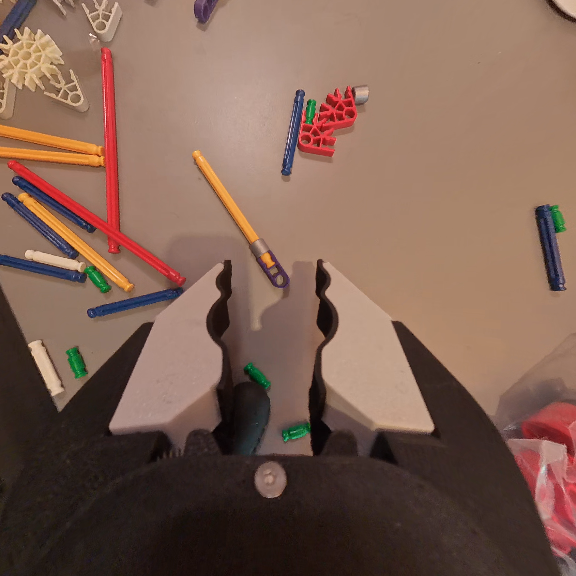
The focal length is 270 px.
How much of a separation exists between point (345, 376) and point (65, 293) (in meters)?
0.174

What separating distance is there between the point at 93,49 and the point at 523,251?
307mm

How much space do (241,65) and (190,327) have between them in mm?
184

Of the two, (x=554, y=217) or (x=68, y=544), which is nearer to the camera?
(x=68, y=544)

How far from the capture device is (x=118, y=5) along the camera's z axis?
174mm

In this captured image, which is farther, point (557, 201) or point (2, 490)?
point (557, 201)

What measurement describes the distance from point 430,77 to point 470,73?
27 mm

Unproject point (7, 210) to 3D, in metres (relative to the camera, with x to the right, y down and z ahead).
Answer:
(-0.172, -0.048, 0.159)

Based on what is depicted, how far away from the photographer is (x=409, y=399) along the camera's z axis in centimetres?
6.9

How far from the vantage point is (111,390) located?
6.6 centimetres

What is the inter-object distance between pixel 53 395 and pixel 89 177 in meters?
0.132

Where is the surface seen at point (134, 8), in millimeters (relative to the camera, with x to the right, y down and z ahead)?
(-102, -184, 177)

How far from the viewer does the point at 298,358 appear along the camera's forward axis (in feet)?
0.552

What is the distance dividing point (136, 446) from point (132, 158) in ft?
0.574

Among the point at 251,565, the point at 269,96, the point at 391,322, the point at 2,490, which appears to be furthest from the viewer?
the point at 269,96

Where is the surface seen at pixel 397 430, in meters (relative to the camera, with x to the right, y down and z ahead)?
(0.024, 0.032, 0.063)

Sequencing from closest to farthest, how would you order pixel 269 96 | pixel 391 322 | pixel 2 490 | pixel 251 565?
pixel 251 565 < pixel 391 322 < pixel 2 490 < pixel 269 96

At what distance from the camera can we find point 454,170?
187 mm

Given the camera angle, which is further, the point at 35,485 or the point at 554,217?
the point at 554,217

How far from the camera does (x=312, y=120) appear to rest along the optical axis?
0.577ft

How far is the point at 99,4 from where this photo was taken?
174 millimetres

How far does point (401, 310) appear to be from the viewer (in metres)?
0.176

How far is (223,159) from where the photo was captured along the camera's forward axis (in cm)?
17.4
